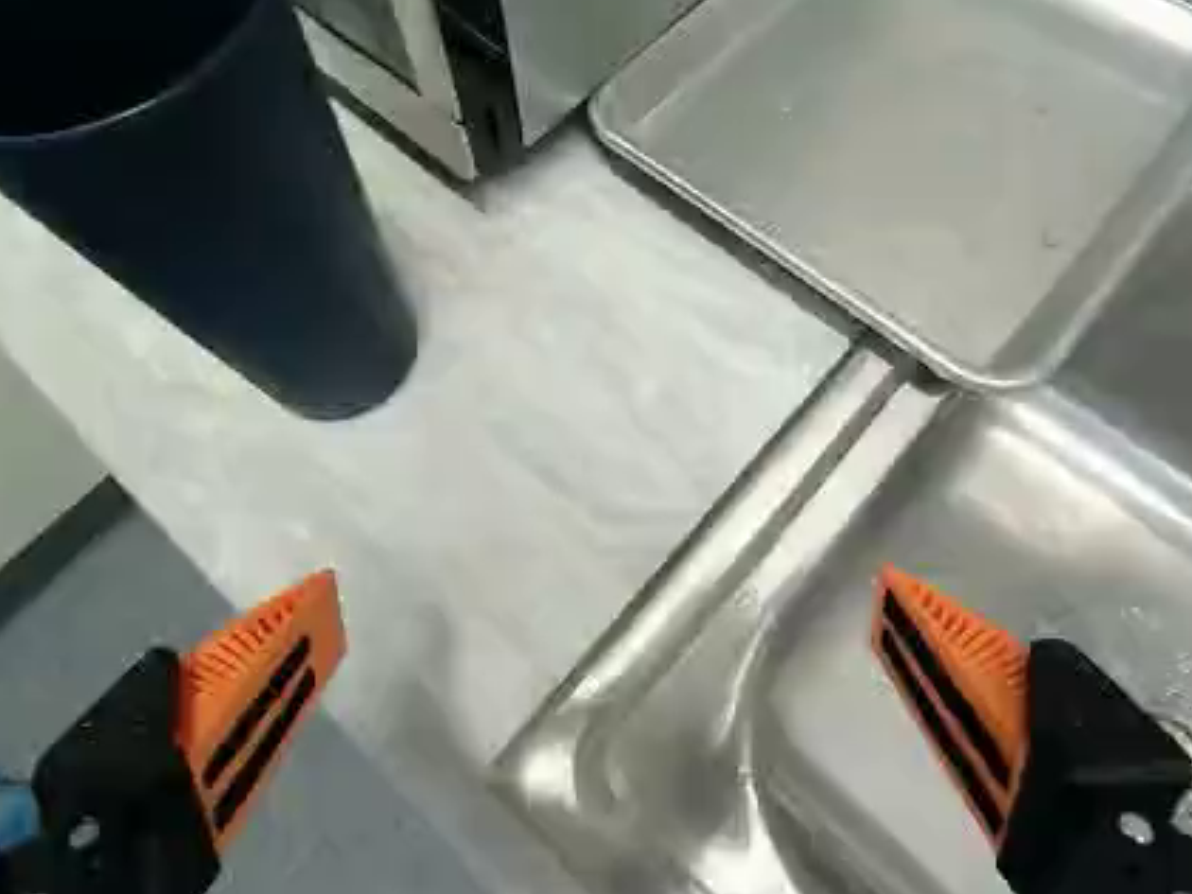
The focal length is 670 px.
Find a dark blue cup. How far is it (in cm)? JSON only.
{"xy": [208, 149], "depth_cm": 15.2}
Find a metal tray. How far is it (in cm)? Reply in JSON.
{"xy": [949, 95], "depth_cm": 34.3}
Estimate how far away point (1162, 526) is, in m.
0.45
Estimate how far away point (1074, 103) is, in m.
0.34
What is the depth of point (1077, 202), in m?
0.32
